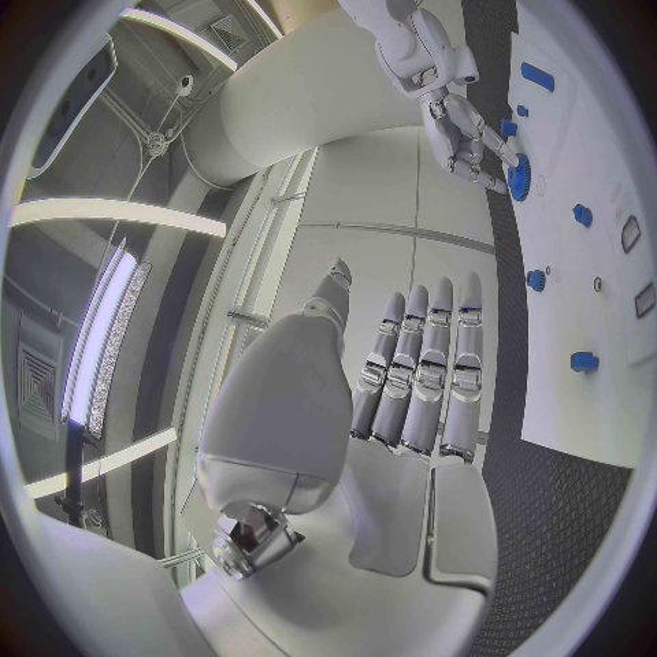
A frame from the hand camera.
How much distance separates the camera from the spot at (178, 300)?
1.62 m
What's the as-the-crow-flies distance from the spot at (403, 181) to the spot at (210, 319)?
1.95 m
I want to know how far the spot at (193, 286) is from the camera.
1.65 m
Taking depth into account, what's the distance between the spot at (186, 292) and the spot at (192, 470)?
1.56 m
